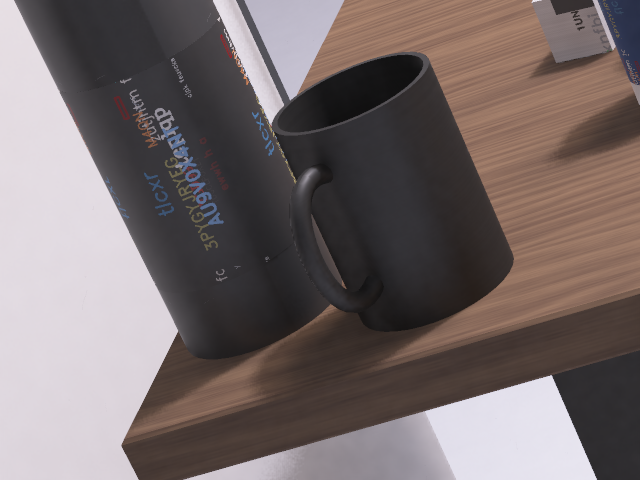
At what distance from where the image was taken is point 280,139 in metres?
1.07

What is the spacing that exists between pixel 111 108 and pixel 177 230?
7.0 centimetres

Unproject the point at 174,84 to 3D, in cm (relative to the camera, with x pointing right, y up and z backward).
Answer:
(-7.0, 7.5, -109.1)

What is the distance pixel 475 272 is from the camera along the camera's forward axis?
107.9 centimetres

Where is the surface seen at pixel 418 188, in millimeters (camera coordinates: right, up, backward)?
(46, 24, -1058)

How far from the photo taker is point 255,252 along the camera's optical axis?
112.4 centimetres

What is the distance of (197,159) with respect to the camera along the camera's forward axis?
43.44 inches

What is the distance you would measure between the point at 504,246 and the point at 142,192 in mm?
179

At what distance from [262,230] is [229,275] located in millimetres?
28

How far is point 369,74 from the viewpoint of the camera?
1115 millimetres

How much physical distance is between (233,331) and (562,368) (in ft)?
0.59

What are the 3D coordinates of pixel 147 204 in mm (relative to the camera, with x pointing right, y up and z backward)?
(-85, 17, -1117)

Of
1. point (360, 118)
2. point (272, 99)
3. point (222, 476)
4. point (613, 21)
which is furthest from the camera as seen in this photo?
point (272, 99)

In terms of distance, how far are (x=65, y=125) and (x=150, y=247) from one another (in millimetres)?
364

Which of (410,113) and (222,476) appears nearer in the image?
(410,113)

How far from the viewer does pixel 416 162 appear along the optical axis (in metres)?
1.05

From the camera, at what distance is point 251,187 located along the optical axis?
3.668 ft

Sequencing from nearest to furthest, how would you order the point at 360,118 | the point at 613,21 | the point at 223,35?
the point at 360,118 < the point at 223,35 < the point at 613,21

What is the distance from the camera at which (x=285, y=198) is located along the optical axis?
113.4 centimetres

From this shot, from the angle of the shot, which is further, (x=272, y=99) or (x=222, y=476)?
(x=272, y=99)

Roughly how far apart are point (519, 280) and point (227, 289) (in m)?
0.15

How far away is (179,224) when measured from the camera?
43.92 inches
